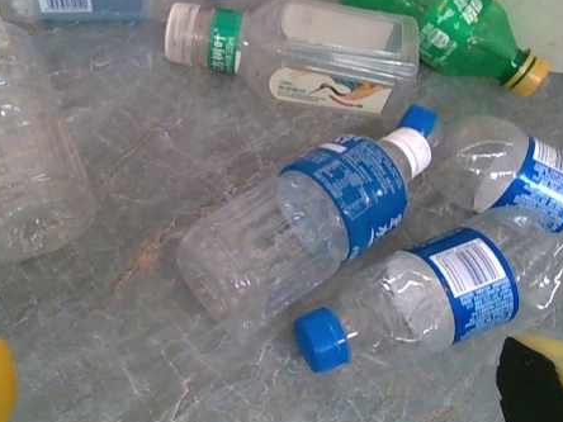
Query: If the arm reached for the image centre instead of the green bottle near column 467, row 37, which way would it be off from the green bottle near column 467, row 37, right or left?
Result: Left
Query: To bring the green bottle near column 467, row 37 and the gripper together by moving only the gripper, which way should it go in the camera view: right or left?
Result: Right
